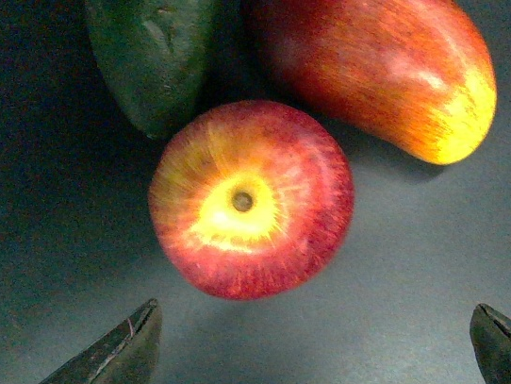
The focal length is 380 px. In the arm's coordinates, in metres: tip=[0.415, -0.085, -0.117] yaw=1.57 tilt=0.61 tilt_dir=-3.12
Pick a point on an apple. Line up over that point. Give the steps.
Apple: pixel (252, 200)
Going straight down, the gripper lands at: (302, 288)
Gap right in the picture ≈ -0.020 m
Gap up in the picture ≈ 0.035 m
Picture right, in the arm's axes = (cos(yaw), sin(yaw)) = (cos(1.57), sin(1.57)) = (0.001, 1.000)
Picture up, in the arm's axes = (-sin(yaw), cos(yaw)) = (-1.000, 0.001)
Move = gap right · picture right + gap up · picture up = -0.020 · (0.001, 1.000) + 0.035 · (-1.000, 0.001) = (-0.035, -0.020) m
Goal = tip + move = (0.415, -0.085) + (-0.035, -0.020) = (0.380, -0.105) m
Length of the move = √((-0.035)² + (-0.020)²) = 0.040 m
Already lined up (within 0.02 m)? 0.040 ≥ 0.02, so no
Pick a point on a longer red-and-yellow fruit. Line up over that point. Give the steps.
Longer red-and-yellow fruit: pixel (379, 66)
Going straight down, the gripper lands at: (302, 288)
Gap right in the picture ≈ 0.027 m
Gap up in the picture ≈ 0.089 m
Picture right, in the arm's axes = (cos(yaw), sin(yaw)) = (cos(1.57), sin(1.57)) = (0.001, 1.000)
Picture up, in the arm's axes = (-sin(yaw), cos(yaw)) = (-1.000, 0.001)
Move = gap right · picture right + gap up · picture up = 0.027 · (0.001, 1.000) + 0.089 · (-1.000, 0.001) = (-0.089, 0.027) m
Goal = tip + move = (0.415, -0.085) + (-0.089, 0.027) = (0.326, -0.058) m
Length of the move = √((-0.089)² + 0.027²) = 0.093 m
Already lined up (within 0.02 m)? 0.093 ≥ 0.02, so no
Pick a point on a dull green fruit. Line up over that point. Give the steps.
Dull green fruit: pixel (154, 57)
Going straight down, the gripper lands at: (302, 288)
Gap right in the picture ≈ -0.061 m
Gap up in the picture ≈ 0.094 m
Picture right, in the arm's axes = (cos(yaw), sin(yaw)) = (cos(1.57), sin(1.57)) = (0.001, 1.000)
Picture up, in the arm's axes = (-sin(yaw), cos(yaw)) = (-1.000, 0.001)
Move = gap right · picture right + gap up · picture up = -0.061 · (0.001, 1.000) + 0.094 · (-1.000, 0.001) = (-0.094, -0.061) m
Goal = tip + move = (0.415, -0.085) + (-0.094, -0.061) = (0.321, -0.146) m
Length of the move = √((-0.094)² + (-0.061)²) = 0.112 m
Already lined up (within 0.02 m)? 0.112 ≥ 0.02, so no
